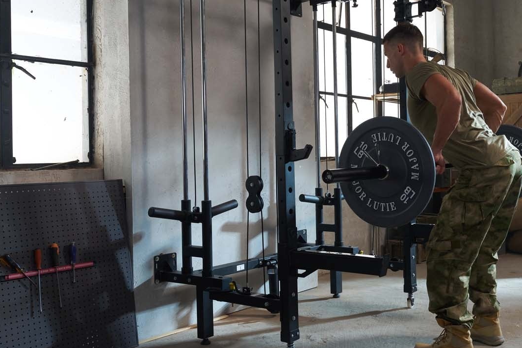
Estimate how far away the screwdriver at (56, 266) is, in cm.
276.8
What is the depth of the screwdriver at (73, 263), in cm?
283.8
